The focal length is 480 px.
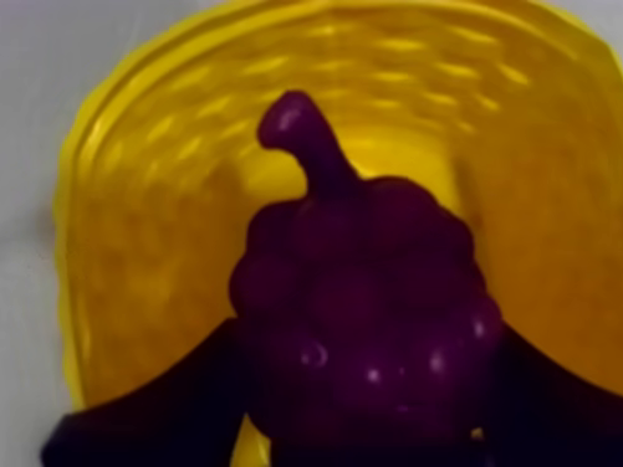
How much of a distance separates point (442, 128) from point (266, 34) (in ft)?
0.353

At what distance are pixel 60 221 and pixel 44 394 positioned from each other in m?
0.176

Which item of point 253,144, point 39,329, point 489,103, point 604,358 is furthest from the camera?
point 39,329

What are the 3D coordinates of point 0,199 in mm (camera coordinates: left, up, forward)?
(209, 23, 272)

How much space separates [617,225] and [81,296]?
0.590 ft

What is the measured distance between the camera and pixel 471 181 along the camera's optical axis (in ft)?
0.772

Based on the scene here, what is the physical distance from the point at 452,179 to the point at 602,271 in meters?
0.101

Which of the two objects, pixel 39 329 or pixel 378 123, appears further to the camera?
pixel 39 329

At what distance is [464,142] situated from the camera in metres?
0.227

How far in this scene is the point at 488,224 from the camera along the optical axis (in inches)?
9.09

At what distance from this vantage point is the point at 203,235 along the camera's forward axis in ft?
0.739

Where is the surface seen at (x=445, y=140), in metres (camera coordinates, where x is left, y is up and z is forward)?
(-0.067, 0.047, 0.234)

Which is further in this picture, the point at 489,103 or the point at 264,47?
the point at 489,103

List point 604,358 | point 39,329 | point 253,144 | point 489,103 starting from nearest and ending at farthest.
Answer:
point 604,358
point 489,103
point 253,144
point 39,329

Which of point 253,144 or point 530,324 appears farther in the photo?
point 253,144

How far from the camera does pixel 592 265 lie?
0.161 m

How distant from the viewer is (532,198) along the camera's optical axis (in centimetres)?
19.4

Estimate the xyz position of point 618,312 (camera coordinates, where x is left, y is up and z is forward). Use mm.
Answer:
(-110, -29, 147)

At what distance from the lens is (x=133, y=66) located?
145 millimetres

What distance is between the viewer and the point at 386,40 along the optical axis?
173 mm

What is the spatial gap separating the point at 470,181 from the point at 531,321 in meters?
0.078

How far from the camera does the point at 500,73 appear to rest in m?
0.175
